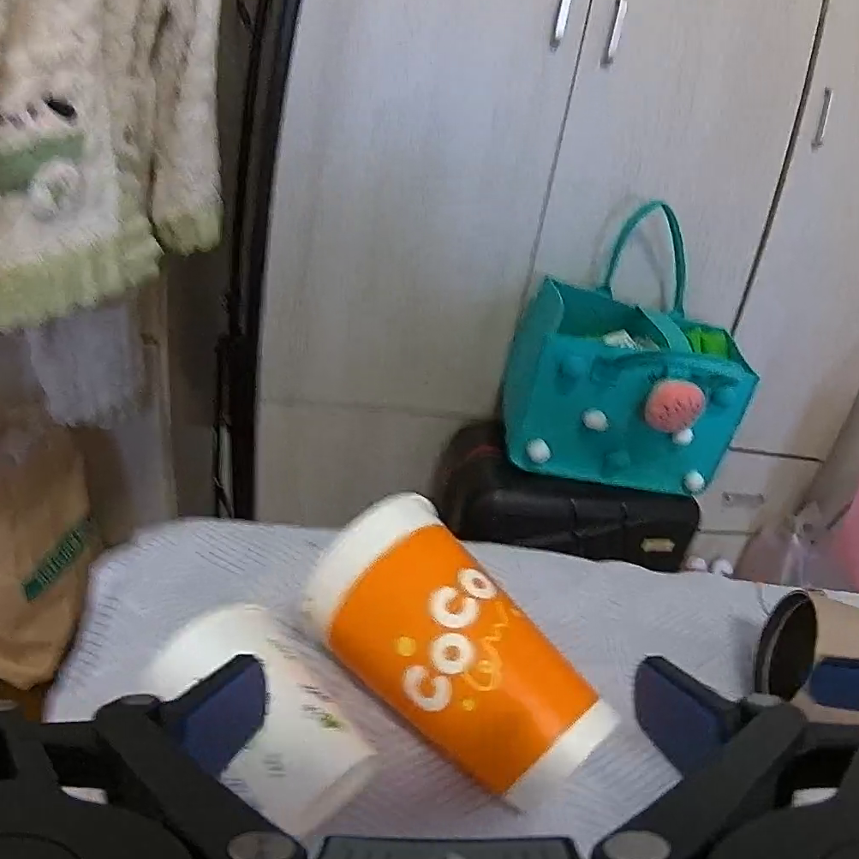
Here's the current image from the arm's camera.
Grasp planning: width of the orange paper cup? -> 2.7 inches
How far is the orange paper cup from where the picture was taken? -> 10.3 inches
Length of the orange paper cup (longest side)? -> 5.5 inches
distance from camera to the teal felt bag? -> 28.2 inches
